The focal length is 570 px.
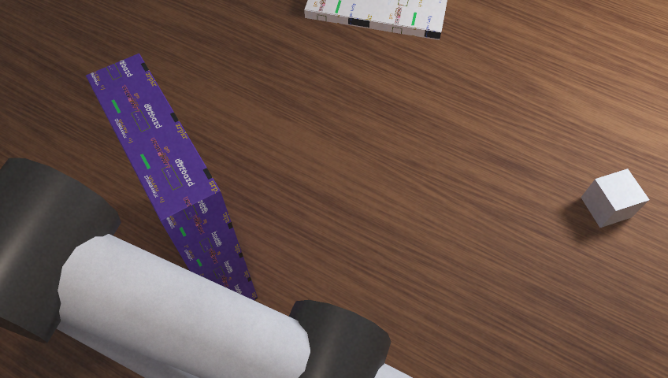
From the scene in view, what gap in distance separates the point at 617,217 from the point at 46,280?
68.5 cm

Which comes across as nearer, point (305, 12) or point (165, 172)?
point (165, 172)

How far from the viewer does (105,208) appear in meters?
0.371

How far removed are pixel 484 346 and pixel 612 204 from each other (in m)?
0.247

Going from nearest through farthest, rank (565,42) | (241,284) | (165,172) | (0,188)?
(0,188), (165,172), (241,284), (565,42)

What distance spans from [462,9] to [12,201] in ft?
2.680

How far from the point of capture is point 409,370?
2.213ft

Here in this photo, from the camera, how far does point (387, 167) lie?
0.815 m

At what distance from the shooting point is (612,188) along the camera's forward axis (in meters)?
0.741

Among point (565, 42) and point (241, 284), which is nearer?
point (241, 284)

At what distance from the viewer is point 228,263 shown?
59.5 cm

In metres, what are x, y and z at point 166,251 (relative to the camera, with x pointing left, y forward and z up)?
(0.220, 0.750, -0.082)

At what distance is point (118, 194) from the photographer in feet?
2.600

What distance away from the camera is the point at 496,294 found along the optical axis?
2.367ft

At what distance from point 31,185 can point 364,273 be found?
462mm

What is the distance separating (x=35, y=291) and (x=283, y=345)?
0.521 ft

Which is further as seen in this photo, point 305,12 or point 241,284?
point 305,12

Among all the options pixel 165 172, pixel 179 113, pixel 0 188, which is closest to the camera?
pixel 0 188

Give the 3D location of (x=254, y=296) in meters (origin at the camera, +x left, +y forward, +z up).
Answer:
(0.098, 0.707, -0.133)

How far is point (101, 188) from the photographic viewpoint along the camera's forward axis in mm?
797

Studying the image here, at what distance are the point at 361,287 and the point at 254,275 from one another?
0.140 meters

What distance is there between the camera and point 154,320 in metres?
0.363

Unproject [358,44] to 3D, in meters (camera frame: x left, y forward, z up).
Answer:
(-0.039, 0.933, 0.237)
